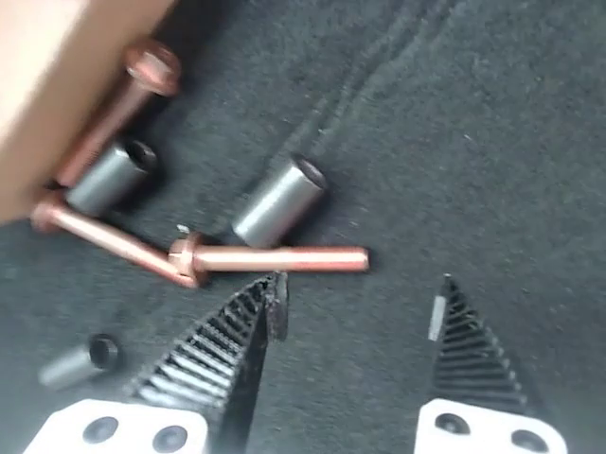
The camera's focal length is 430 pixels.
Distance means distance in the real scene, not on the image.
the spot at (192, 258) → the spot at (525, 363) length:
0.13 m.
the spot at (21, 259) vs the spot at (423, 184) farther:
The spot at (21, 259).
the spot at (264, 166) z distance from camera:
0.16 m.
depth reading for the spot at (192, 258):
0.16 m.
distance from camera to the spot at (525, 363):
0.15 m.
